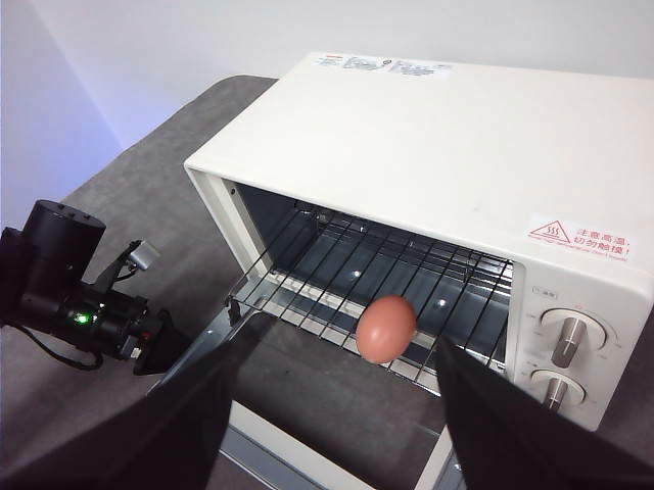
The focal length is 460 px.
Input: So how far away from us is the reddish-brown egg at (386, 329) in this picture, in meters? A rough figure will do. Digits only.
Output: 0.37
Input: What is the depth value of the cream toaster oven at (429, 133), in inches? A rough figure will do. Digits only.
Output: 14
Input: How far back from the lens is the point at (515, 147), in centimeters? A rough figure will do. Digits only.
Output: 33
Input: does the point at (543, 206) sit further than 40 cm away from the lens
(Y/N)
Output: N.
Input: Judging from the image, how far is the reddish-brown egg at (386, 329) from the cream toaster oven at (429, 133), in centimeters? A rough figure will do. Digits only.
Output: 16
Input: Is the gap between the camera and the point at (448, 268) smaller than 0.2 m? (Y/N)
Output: N.
